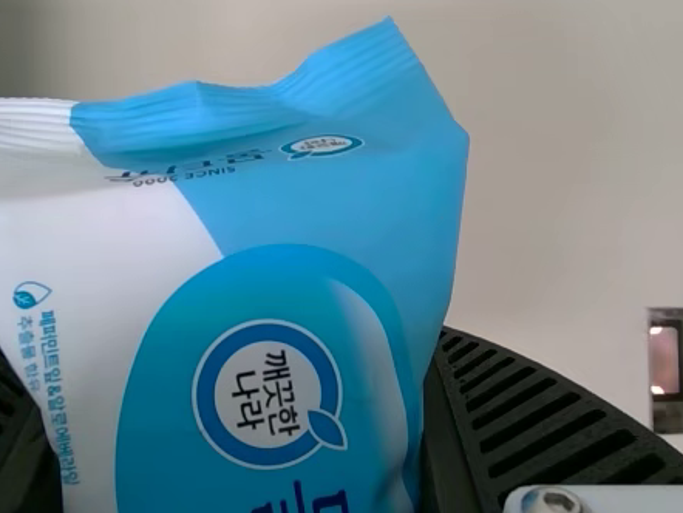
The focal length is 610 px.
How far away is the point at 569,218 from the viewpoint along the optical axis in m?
0.30

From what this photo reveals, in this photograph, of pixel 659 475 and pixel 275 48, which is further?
pixel 275 48

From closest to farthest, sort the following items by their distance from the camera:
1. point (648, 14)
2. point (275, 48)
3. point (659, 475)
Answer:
point (659, 475) → point (275, 48) → point (648, 14)

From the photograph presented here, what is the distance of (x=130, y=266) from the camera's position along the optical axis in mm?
83

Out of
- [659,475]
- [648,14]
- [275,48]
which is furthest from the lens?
[648,14]

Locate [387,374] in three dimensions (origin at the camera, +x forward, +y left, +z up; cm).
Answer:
(8.7, -0.6, -1.7)

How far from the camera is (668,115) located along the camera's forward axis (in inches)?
12.44

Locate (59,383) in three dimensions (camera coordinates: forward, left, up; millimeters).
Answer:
(81, 40, -18)

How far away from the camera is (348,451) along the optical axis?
8.5cm

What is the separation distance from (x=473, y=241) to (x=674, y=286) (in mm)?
105

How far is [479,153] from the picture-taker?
295 millimetres

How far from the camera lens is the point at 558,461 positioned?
8.0 cm

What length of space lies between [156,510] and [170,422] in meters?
0.01

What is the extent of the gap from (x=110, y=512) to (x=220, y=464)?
18 mm

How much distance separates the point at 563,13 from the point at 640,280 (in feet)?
0.45

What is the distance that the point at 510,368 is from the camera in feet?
0.34

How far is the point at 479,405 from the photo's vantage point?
0.10 metres

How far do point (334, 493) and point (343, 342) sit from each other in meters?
0.02

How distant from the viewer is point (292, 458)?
83 millimetres

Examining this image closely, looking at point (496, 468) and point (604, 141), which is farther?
point (604, 141)

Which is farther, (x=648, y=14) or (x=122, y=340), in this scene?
(x=648, y=14)

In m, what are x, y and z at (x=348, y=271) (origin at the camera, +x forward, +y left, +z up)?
(0.086, -0.001, -0.002)

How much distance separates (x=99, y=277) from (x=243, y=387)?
0.083ft
